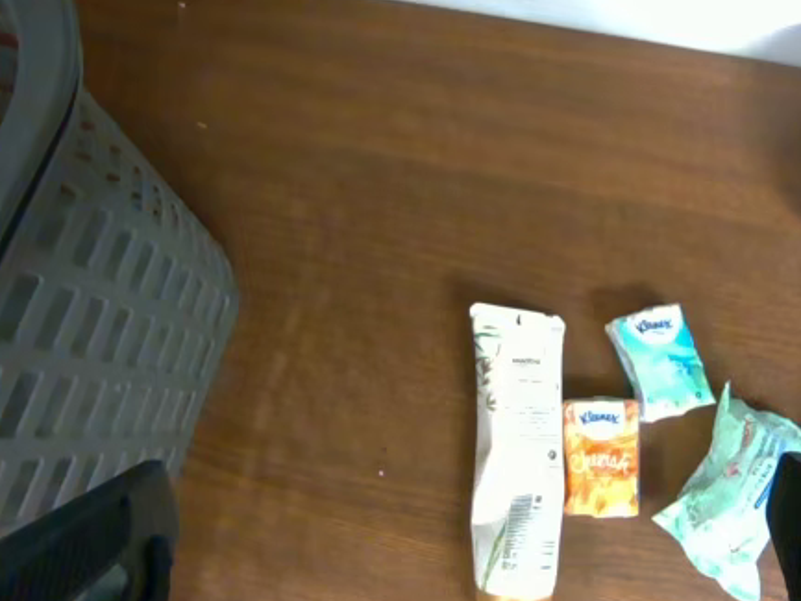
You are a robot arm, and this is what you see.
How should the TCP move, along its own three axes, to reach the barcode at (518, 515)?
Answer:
It's 0.027m to the right, 0.228m down and 0.203m forward.
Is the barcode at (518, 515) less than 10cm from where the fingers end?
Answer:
No.
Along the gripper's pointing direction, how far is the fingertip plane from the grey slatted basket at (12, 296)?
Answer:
I'd say 0.117m.
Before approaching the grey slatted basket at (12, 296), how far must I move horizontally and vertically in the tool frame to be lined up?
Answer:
Go 0.166m to the left and 0.027m down.
